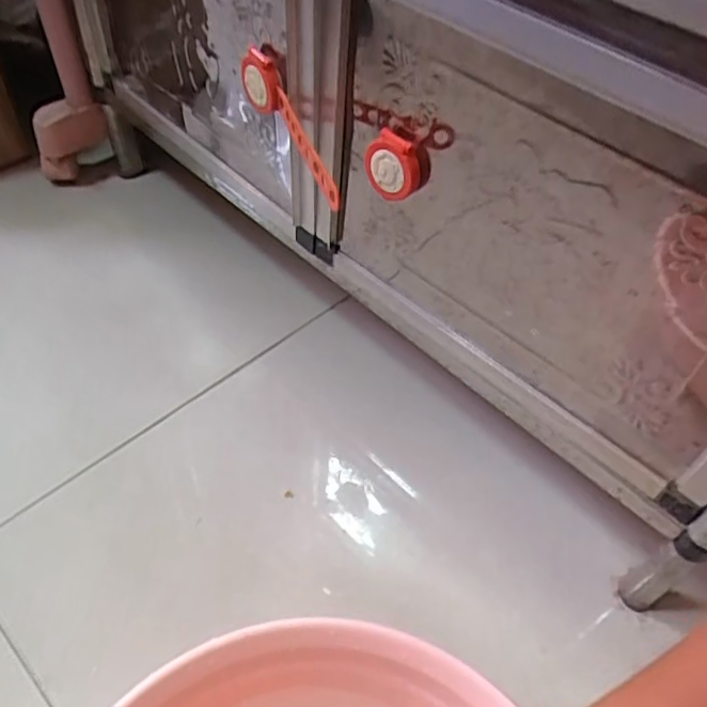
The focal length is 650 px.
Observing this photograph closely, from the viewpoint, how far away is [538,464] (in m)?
0.621

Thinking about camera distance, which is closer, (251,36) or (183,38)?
(251,36)

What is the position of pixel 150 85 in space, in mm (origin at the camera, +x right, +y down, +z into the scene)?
(-221, -291, 709)

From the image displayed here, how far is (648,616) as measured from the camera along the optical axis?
1.740 feet

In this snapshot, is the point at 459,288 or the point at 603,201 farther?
the point at 459,288

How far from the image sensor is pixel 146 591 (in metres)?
0.517

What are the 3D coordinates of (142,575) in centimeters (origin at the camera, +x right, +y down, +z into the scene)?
(-16.9, 17.8, 52.3)

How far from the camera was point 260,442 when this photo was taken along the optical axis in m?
0.628

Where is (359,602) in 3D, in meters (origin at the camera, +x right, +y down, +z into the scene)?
(0.005, 0.202, 0.527)

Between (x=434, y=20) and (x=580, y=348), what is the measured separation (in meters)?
0.225

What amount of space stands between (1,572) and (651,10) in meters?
0.571

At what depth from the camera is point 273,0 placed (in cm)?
46.0

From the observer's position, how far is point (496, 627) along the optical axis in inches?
20.65

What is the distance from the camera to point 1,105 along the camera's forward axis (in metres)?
0.815

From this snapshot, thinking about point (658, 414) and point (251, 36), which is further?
point (251, 36)

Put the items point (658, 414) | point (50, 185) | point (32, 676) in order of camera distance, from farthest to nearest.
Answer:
point (50, 185) > point (32, 676) > point (658, 414)

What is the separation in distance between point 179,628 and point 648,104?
1.565ft

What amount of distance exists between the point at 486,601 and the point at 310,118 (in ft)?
1.371

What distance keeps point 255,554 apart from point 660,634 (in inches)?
12.99

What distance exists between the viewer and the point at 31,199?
0.849 metres

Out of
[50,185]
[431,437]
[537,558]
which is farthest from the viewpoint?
[50,185]

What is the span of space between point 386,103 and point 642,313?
0.749 ft

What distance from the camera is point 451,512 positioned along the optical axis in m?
0.594
